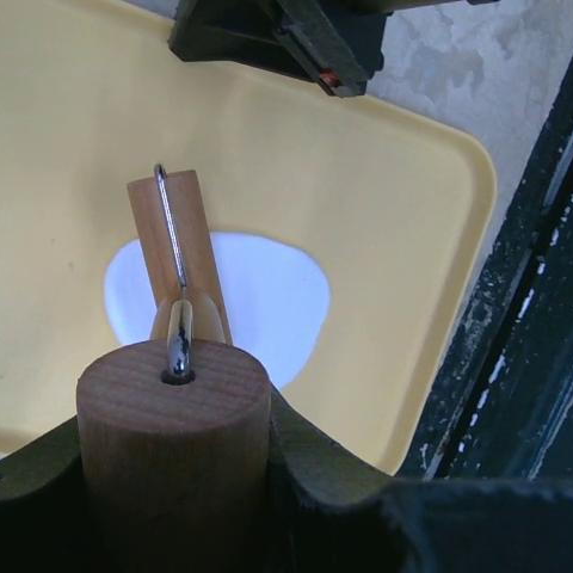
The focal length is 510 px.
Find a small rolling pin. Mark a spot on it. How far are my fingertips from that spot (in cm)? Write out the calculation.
Where the fingertips would meet: pixel (195, 375), depth ~ 14.8 cm
Small rolling pin: pixel (174, 393), depth ~ 9.1 cm
Forward = object depth - fingertip depth = 9.1 - 14.8 = -5.7 cm
Right of the fingertips ~ -0.1 cm
Down from the fingertips ~ -0.6 cm
Distance = sqrt(forward**2 + right**2 + down**2) = sqrt((-5.7)**2 + (-0.1)**2 + (-0.6)**2) = 5.7 cm
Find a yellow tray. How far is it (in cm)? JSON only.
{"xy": [41, 98], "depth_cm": 23.3}
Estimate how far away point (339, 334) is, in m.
0.299
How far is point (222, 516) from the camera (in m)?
0.085
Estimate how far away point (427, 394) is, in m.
0.329
